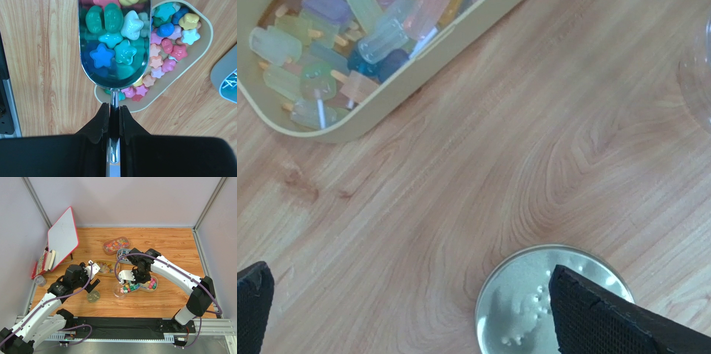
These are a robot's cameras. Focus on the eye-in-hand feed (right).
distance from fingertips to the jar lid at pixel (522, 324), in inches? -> 5.0
